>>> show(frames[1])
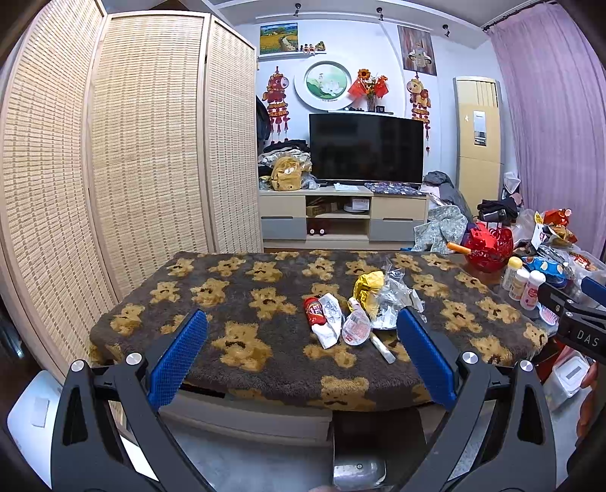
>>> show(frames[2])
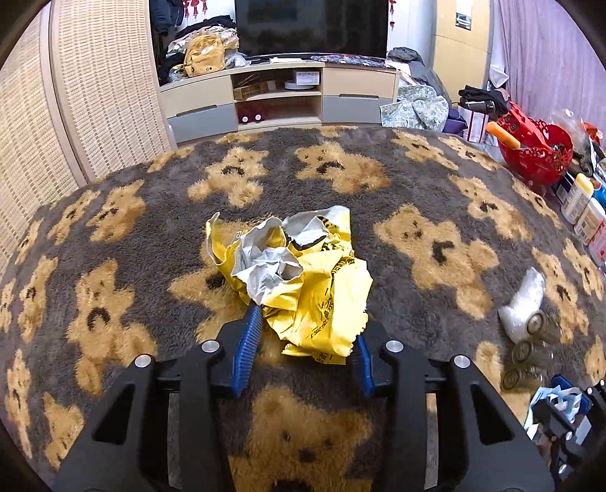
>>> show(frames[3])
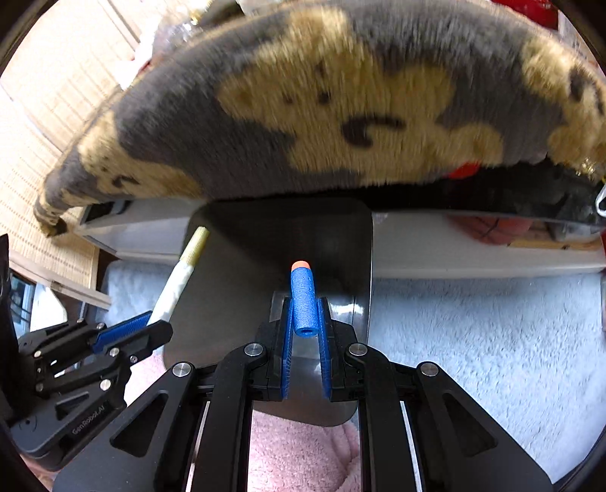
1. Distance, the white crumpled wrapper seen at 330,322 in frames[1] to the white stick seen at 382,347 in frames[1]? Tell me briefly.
Around 11.3 centimetres.
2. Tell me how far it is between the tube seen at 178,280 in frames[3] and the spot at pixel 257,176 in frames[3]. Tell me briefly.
Estimated: 9.2 centimetres.
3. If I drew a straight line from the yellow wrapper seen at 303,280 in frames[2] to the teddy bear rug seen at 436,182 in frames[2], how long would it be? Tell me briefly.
Straight line: 23.7 centimetres.
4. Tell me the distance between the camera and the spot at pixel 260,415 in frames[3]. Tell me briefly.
Estimated at 21.6 centimetres.
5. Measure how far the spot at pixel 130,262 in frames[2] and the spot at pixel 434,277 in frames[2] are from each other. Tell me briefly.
Around 26.1 centimetres, point to point.
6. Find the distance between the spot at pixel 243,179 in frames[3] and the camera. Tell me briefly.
Somewhere near 14.4 centimetres.
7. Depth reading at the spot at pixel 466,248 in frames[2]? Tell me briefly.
It's roughly 17.7 centimetres from the lens.
